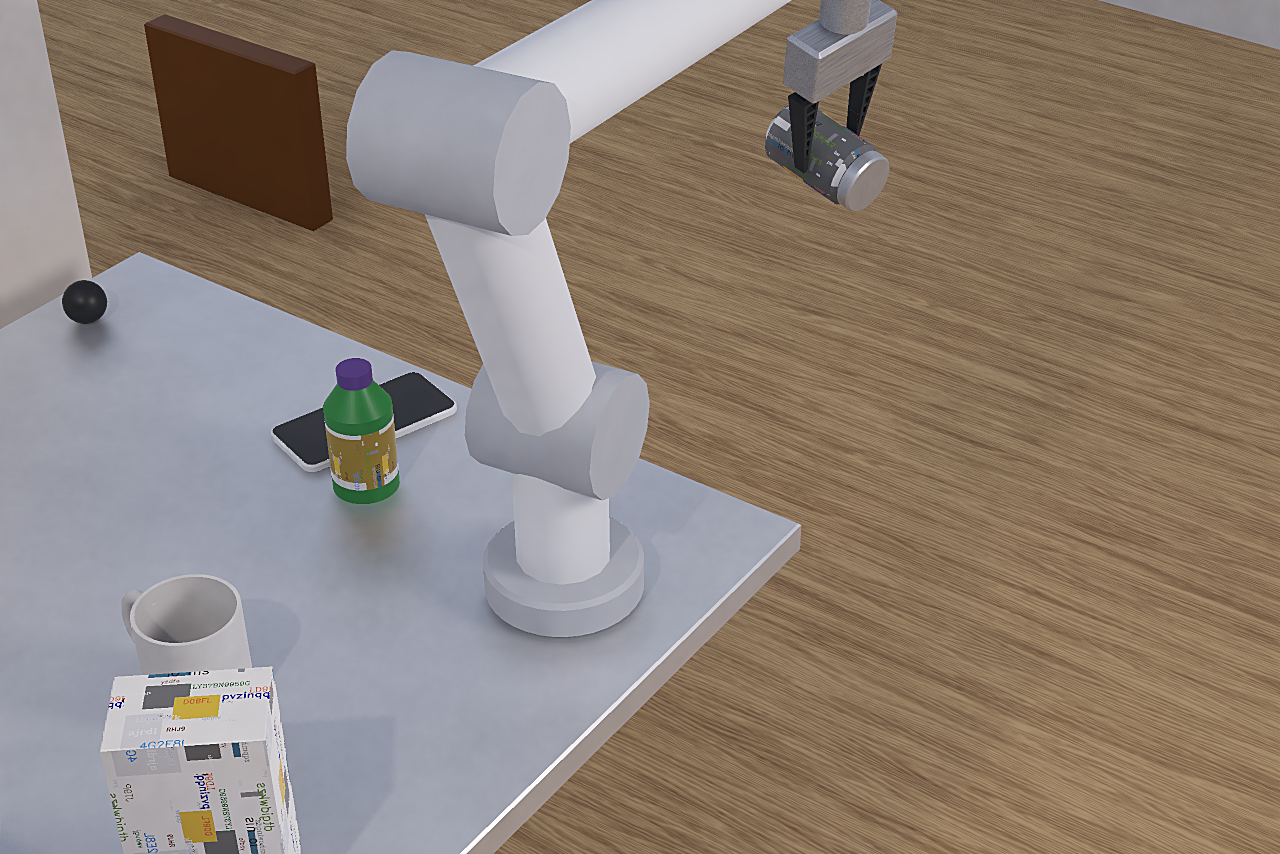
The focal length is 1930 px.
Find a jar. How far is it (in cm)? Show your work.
Pixel: (831, 161)
Edge pixels: (773, 120), (879, 192)
Apparent span = sqrt((879 - 773)**2 + (192 - 120)**2) = 128 px
Actual span ~ 12.4 cm
Depth = focal length * actual span / apparent span = 1930 * 12.4 / 128 = 187.0 cm
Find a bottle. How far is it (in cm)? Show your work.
Pixel: (361, 435)
Edge pixels: (352, 358), (369, 503)
Apparent span = sqrt((369 - 352)**2 + (503 - 358)**2) = 146 px
Actual span ~ 13.0 cm
Depth = focal length * actual span / apparent span = 1930 * 13.0 / 146 = 171.8 cm
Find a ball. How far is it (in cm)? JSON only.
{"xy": [84, 302], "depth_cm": 187.3}
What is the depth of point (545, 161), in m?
1.22
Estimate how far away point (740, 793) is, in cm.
260.7
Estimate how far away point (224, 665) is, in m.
1.41
